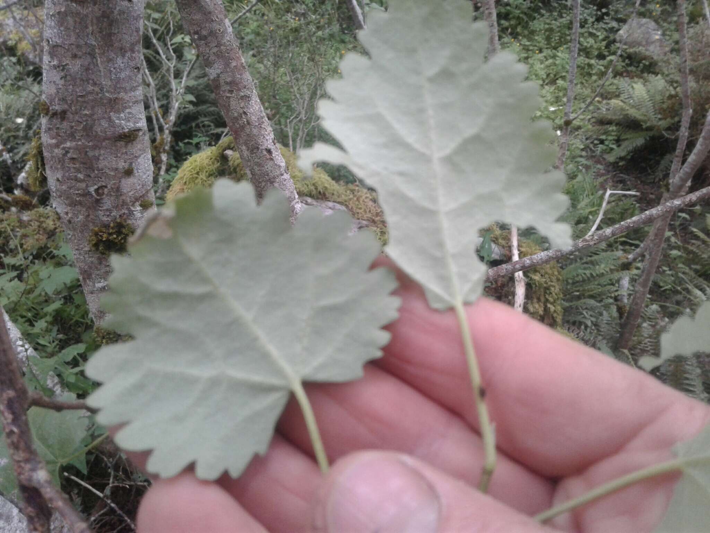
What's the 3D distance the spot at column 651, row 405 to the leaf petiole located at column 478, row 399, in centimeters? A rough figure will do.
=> Approximately 5 centimeters.
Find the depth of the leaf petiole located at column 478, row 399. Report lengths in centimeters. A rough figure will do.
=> Approximately 14 centimeters.
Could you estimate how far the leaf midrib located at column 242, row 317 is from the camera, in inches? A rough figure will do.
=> Approximately 5 inches.
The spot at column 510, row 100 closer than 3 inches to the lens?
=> No.
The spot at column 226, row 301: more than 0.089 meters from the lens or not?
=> Yes.
